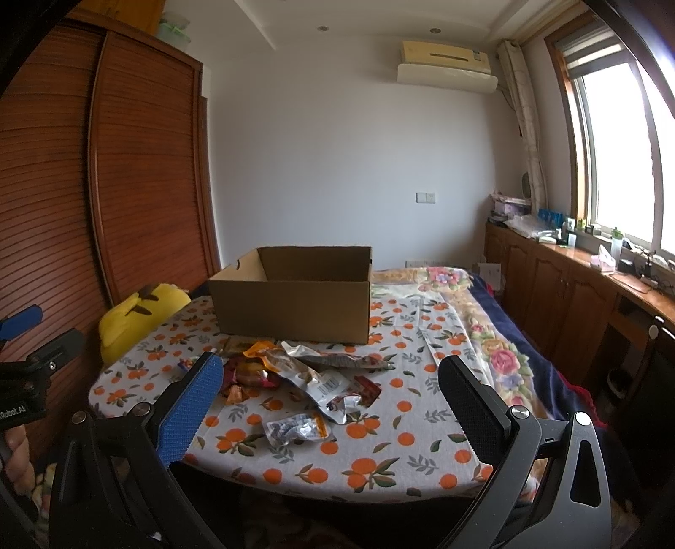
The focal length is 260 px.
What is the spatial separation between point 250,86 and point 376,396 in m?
2.618

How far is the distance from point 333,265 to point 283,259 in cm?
13.2

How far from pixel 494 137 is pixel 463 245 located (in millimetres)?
1090

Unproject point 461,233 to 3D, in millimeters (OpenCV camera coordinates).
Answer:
(1172, -414, 2108)

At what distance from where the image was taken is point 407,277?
4.683 ft

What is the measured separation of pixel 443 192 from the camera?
79.22 inches

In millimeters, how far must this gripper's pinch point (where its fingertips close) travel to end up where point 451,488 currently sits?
230

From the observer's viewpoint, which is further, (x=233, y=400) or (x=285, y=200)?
(x=285, y=200)

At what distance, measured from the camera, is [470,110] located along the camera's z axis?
1.696 m

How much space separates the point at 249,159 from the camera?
6.946 ft

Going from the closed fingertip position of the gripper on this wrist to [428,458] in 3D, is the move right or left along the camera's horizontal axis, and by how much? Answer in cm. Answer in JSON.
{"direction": "right", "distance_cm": 11.0}

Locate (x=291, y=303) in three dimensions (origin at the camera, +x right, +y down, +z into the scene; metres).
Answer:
(-0.069, 0.043, 0.447)

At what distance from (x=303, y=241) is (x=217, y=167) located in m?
1.131

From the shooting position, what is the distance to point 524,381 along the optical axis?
1.948ft

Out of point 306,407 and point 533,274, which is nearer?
point 306,407

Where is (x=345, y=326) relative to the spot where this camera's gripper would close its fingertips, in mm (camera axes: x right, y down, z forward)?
(23, 45, 320)

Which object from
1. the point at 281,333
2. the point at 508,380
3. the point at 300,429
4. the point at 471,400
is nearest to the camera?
the point at 471,400

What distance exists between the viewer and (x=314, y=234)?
7.554 ft

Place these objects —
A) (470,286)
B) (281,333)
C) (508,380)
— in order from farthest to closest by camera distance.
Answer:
(470,286)
(508,380)
(281,333)

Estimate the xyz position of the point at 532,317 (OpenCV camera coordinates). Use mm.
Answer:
(1339, 253, 1332)

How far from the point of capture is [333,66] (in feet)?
5.637

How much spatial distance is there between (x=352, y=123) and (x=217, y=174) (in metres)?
1.341

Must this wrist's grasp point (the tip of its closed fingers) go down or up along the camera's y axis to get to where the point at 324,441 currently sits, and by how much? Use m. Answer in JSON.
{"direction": "down", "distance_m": 0.158}

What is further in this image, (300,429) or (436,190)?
(436,190)

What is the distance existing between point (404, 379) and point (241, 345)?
0.930 ft

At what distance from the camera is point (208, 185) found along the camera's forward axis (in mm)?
2112

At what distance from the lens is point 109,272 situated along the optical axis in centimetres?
67.4
